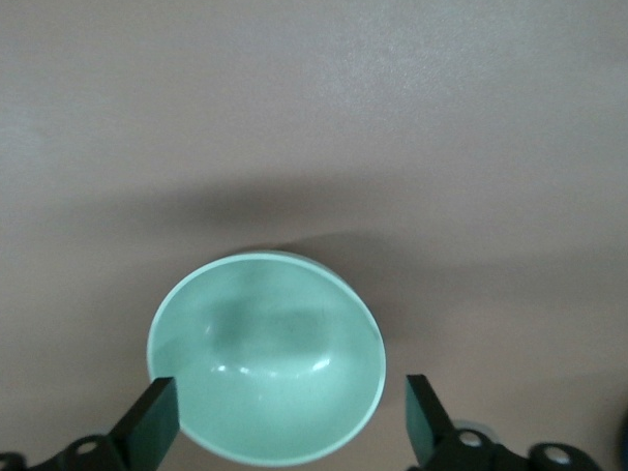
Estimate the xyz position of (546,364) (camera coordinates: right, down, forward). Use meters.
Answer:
(0.161, 0.090, 0.273)

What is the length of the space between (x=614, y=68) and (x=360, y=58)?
14.5cm

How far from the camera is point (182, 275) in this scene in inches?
10.66

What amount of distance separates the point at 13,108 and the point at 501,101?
297mm

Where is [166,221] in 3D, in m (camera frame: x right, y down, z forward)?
(-0.096, -0.009, 0.262)

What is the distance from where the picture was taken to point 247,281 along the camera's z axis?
0.861 feet

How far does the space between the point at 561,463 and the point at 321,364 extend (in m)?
0.19

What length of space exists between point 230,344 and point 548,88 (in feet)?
0.84

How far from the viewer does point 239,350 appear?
276mm

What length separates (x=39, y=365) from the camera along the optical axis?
0.962 ft

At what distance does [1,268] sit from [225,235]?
15.9 centimetres

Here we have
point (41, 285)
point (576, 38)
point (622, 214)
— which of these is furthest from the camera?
point (41, 285)

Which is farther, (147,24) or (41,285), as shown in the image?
(41,285)

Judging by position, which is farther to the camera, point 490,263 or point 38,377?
point 38,377

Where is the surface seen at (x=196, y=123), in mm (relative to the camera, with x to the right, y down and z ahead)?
(-72, -68, 245)

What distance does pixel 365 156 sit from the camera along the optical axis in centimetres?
24.5

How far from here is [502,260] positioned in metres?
0.26

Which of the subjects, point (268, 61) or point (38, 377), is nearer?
point (268, 61)

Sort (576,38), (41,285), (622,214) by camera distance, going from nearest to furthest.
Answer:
(576,38) → (622,214) → (41,285)

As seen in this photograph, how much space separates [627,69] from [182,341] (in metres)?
0.31

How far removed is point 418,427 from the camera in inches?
5.03

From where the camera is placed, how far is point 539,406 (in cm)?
28.1

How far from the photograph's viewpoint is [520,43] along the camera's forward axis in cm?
22.5
